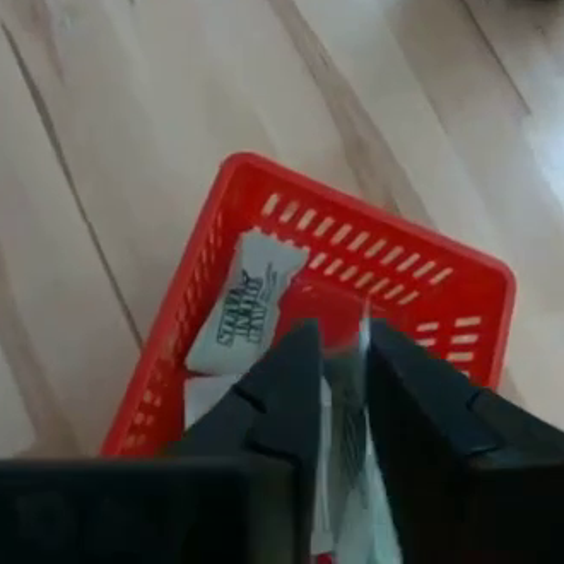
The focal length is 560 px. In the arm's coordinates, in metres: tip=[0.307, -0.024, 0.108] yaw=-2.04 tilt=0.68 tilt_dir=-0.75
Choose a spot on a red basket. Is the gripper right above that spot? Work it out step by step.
Red basket: at (433, 282)
Going straight down, the gripper lands at: (263, 385)
Error right in the image ≈ 0.059 m
Error up in the image ≈ 0.038 m
Image right, in the arm's axes = (cos(yaw), sin(yaw)) = (cos(-2.04), sin(-2.04)) = (-0.452, -0.892)
Image up, in the arm's axes = (-sin(yaw), cos(yaw)) = (0.892, -0.452)
Move = error right × image right + error up × image up = 0.059 × (-0.452, -0.892) + 0.038 × (0.892, -0.452) = (0.007, -0.070) m
Goal = tip + move = (0.307, -0.024) + (0.007, -0.070) = (0.314, -0.094) m
Length of the move = √(0.007² + (-0.070)²) = 0.070 m
Lined up (within 0.02 m)? 0.070 ≥ 0.02, so no
